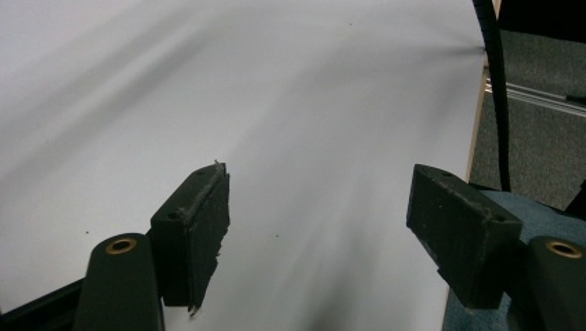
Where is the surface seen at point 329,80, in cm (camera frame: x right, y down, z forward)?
(2.8, -6.5, 23.0)

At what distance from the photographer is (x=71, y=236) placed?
0.159m

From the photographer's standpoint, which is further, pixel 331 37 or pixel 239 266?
pixel 331 37

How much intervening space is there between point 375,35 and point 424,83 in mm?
73

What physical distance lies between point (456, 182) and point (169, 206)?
0.258ft

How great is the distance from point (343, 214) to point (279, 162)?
0.051 metres

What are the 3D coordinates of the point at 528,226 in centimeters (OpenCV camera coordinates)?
(19.5, 5.1, 24.7)

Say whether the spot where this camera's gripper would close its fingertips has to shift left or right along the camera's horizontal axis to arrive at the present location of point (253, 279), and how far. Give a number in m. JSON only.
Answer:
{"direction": "left", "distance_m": 0.028}

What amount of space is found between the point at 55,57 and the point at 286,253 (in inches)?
10.63

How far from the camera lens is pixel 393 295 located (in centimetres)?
13.6

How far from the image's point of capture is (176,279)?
0.071 metres

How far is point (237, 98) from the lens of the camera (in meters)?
0.221

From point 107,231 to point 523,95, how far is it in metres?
1.343

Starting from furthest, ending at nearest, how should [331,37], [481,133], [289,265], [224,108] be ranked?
[481,133] → [331,37] → [224,108] → [289,265]

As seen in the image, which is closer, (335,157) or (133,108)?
(335,157)

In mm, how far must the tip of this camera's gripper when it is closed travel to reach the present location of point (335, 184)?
62

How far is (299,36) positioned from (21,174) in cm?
22.7

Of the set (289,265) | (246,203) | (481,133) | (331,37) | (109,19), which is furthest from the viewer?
(481,133)

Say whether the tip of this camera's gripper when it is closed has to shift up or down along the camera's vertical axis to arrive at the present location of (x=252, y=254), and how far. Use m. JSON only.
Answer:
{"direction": "down", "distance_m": 0.037}

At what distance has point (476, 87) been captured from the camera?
22.0cm

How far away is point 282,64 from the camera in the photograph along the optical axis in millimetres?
243

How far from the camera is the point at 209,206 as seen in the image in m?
0.081

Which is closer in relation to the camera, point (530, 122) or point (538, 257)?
point (538, 257)

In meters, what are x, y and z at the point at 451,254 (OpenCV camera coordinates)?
(0.042, 0.024, 0.080)

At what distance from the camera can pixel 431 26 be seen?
0.270 metres

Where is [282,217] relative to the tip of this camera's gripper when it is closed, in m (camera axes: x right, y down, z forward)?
(-0.015, 0.020, 0.049)

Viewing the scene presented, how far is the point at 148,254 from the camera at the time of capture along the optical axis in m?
0.065
